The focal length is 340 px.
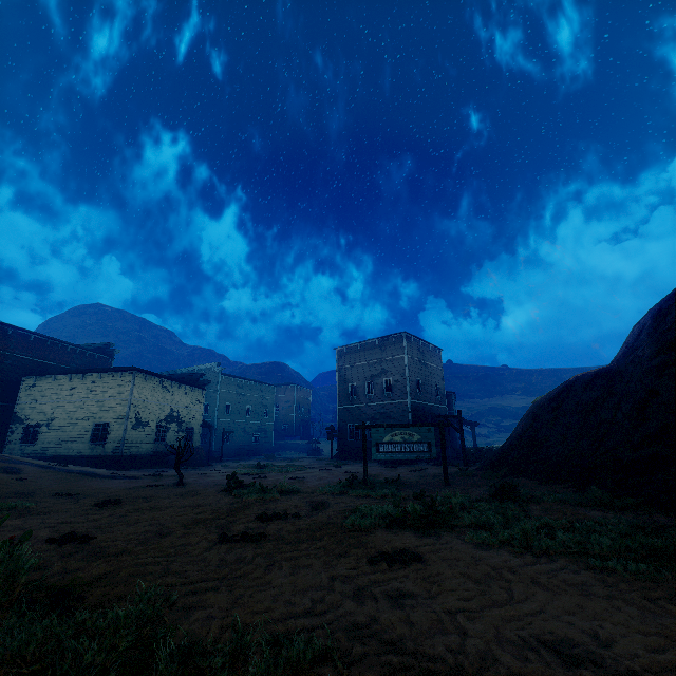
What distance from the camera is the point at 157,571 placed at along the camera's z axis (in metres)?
4.18

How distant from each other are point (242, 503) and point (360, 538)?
469 centimetres

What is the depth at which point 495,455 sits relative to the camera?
47.2 feet

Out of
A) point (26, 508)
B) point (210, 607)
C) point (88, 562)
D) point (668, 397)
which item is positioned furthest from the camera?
point (26, 508)

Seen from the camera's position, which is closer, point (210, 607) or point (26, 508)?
point (210, 607)

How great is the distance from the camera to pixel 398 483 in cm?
1228

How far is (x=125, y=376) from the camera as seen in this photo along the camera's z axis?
2573 cm

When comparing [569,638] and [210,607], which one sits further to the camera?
[210,607]

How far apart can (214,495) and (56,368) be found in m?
30.7

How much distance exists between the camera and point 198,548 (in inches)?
201

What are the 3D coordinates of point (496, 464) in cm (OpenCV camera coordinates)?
(655, 520, 1392)

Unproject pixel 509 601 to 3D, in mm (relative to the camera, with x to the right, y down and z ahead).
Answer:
(1674, 2571, 3297)

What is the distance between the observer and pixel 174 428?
98.3 ft

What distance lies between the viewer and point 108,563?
4.47 metres

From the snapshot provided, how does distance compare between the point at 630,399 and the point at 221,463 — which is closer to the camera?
the point at 630,399

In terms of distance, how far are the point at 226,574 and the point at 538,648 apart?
3.28 m

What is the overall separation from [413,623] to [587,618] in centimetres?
154

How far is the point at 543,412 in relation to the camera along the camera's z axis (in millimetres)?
13117

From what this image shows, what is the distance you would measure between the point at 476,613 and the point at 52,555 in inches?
225

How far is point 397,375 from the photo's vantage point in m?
30.2

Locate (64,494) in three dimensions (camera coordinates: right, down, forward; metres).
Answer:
(-8.62, 4.95, 10.67)

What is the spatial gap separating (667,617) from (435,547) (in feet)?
8.29

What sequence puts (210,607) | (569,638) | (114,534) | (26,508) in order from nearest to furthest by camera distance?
(569,638) < (210,607) < (114,534) < (26,508)
